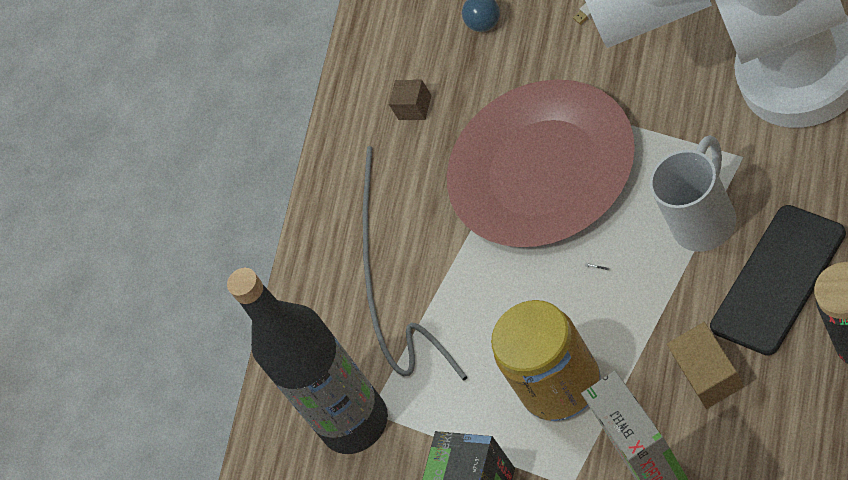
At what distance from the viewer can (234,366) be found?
384.3 centimetres

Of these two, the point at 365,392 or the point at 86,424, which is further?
the point at 86,424

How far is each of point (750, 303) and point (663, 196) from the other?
145 mm

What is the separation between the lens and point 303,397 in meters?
2.525

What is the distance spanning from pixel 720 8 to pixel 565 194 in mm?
292

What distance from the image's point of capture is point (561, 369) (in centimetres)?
248.8

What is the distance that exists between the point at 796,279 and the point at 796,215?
0.075 m

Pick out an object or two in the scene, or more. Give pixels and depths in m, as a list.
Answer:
- box (632, 431): 2.328 m

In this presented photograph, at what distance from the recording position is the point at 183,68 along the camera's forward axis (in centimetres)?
418.1

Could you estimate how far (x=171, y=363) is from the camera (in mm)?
3886

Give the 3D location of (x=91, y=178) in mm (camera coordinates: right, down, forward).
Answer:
(-540, -100, 4128)

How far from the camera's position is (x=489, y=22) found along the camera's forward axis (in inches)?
111.23

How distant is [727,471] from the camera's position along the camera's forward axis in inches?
97.45

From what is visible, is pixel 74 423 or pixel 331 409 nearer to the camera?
pixel 331 409

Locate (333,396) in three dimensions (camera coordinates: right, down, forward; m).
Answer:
(-0.090, 0.156, 2.537)

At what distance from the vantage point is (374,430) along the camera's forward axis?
2615 millimetres

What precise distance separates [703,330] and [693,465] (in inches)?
5.36

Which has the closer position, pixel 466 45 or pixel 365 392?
pixel 365 392
